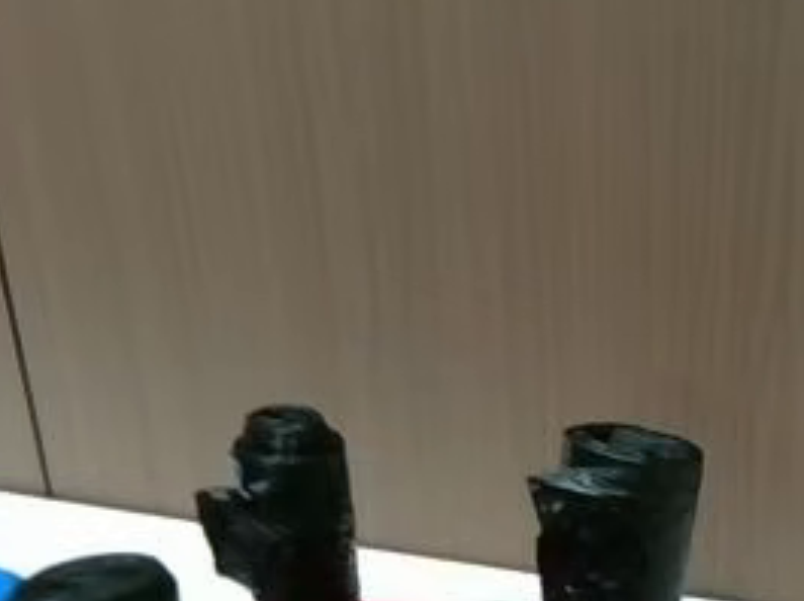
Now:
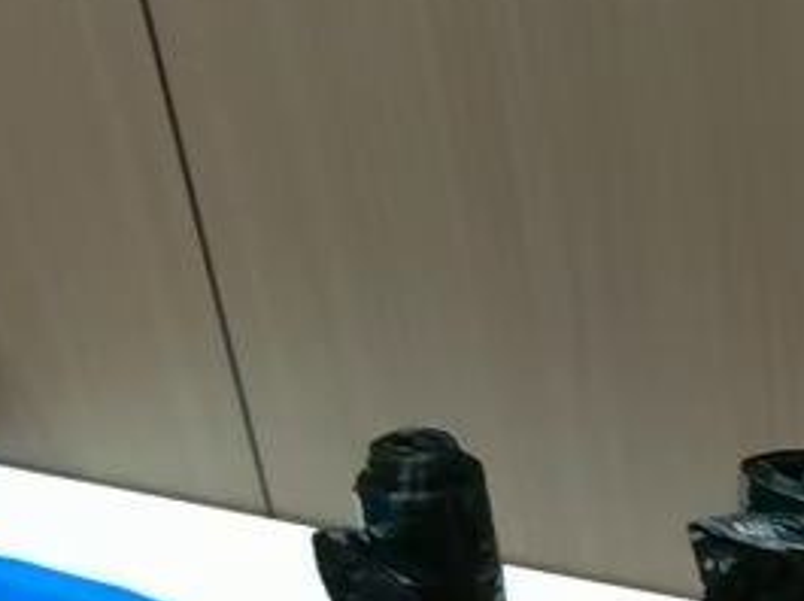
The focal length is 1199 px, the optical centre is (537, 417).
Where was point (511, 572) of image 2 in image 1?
hidden
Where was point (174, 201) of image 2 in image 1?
out of view
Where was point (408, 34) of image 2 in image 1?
[225, 55]
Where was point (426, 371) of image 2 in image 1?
[223, 360]
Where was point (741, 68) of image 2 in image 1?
[529, 113]
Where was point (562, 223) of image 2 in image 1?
[364, 232]
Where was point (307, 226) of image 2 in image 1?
[110, 221]
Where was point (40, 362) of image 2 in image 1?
out of view
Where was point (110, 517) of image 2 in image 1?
out of view
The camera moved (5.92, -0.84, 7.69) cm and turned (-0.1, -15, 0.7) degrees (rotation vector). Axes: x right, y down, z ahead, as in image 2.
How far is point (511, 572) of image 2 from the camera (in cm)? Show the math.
Match in image 1: hidden, so can't triangulate
Depth by eye ≈ 62.1 cm
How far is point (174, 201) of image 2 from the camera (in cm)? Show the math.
Match in image 1: out of view, so can't triangulate
Depth by eye ≈ 65.8 cm
